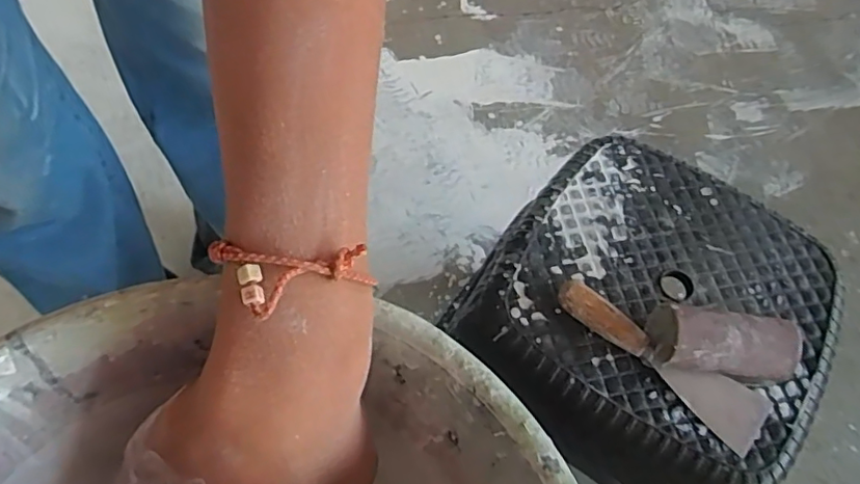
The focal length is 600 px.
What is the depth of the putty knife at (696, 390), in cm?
45.6
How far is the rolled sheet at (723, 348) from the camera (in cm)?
45.1
